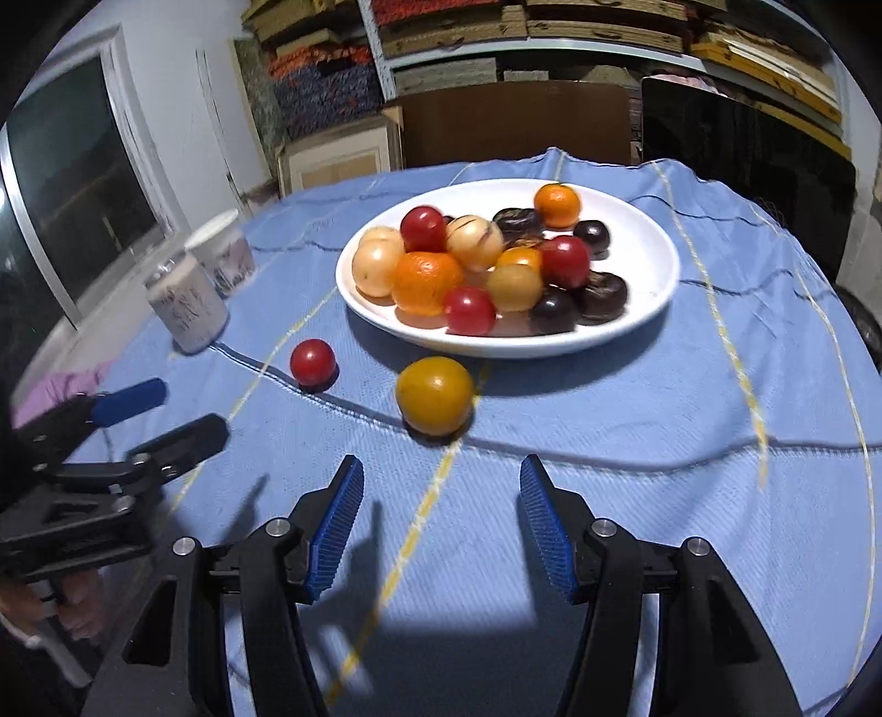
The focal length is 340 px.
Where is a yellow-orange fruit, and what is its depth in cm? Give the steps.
Position in the image: (434, 395)
Edge pixels: (426, 357), (446, 437)
Apparent span = √((446 - 426)² + (437 - 357)²) = 82 px
Physical span ≈ 3.8 cm
Distance = focal length × physical span / apparent span = 340 × 3.8 / 82 = 15.8 cm
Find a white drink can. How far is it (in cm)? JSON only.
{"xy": [188, 309], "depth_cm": 24.2}
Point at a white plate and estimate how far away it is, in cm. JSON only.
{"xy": [651, 243], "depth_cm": 21.3}
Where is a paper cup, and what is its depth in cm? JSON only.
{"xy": [224, 260], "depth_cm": 29.6}
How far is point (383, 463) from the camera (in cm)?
16.3
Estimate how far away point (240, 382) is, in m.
0.23
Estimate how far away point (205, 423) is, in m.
0.12
